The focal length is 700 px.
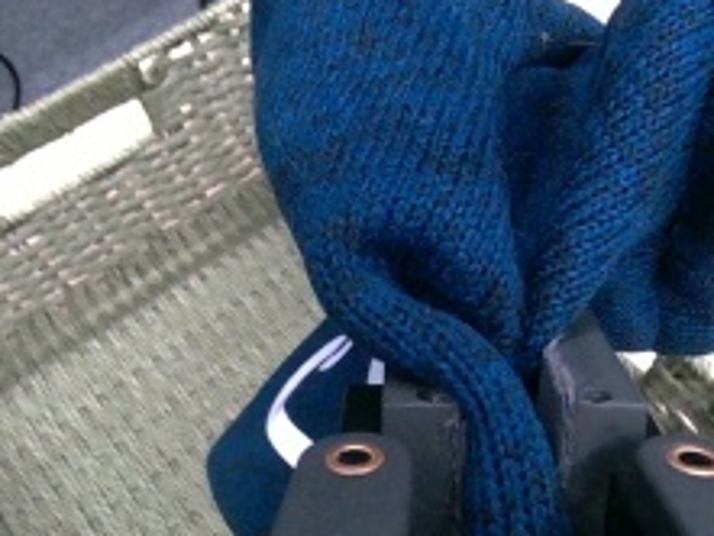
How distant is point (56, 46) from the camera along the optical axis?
57.77 inches

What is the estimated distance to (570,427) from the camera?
0.078m

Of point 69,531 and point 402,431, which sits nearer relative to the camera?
point 402,431

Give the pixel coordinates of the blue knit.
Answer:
(512, 159)

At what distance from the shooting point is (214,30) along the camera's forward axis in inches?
12.82

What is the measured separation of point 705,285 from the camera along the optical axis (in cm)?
11.0

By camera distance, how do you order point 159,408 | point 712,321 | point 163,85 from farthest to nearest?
point 159,408
point 163,85
point 712,321

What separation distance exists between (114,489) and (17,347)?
0.320ft

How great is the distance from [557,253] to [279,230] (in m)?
0.315

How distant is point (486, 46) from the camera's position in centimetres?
9.5

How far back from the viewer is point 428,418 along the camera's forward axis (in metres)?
0.080

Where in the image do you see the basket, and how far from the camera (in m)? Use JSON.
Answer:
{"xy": [59, 321], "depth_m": 0.384}

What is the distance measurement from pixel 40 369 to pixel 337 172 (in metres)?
0.333

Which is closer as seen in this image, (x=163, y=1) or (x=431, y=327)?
(x=431, y=327)

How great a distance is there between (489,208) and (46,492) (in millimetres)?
323

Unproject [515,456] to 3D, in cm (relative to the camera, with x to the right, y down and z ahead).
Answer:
(1.8, 2.2, 7.8)

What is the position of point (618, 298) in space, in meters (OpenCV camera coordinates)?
(0.045, 0.005, 0.116)

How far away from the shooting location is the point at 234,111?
36.6 centimetres

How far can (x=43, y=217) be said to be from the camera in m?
0.348
